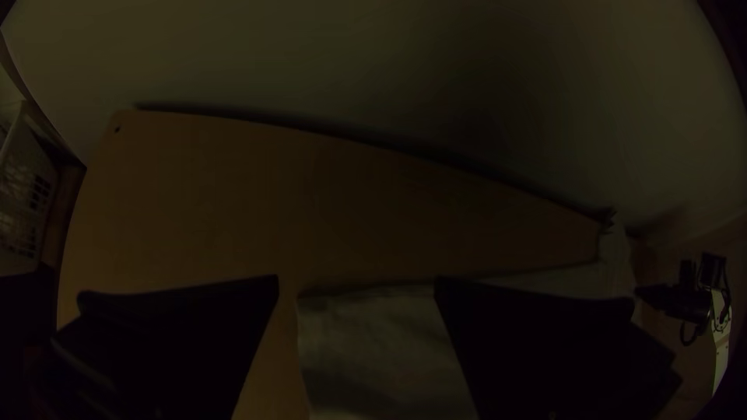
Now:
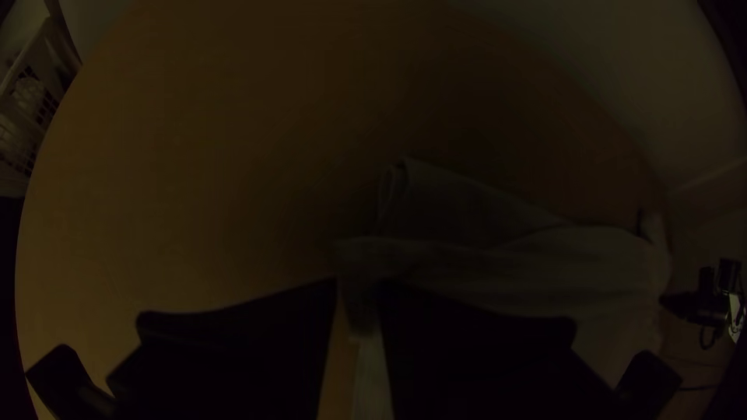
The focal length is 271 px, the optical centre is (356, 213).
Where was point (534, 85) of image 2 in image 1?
[510, 257]
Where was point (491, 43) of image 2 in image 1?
[470, 213]
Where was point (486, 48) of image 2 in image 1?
[461, 229]
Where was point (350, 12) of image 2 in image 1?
[303, 227]
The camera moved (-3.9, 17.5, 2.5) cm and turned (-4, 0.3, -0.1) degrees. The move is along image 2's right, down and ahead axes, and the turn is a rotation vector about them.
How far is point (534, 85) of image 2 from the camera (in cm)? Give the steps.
In image 1: (510, 257)
Lens distortion: too large to triangulate
Depth ≈ 22.9 cm
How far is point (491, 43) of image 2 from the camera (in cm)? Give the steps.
In image 1: (470, 213)
Lens distortion: too large to triangulate
Depth ≈ 23.0 cm
